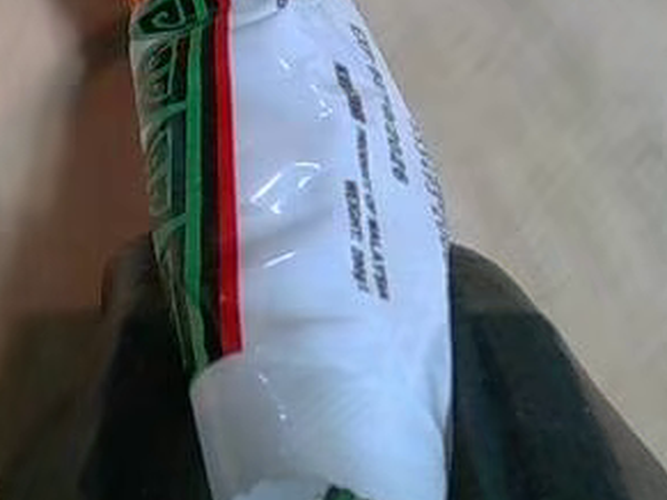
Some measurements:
Tell which is farther away: the surface at (638, 97) or the rolled white food packet at (271, 196).
Answer: The surface at (638, 97).
Tell which is farther away: the surface at (280, 28) or the surface at (358, 391).
Answer: The surface at (280, 28).
Tell which is farther away: the surface at (429, 361) or the surface at (487, 143).
Answer: The surface at (487, 143).
I want to know how far the surface at (225, 310) is from the camera. Report lengths in cm.
Answer: 6.4 cm.
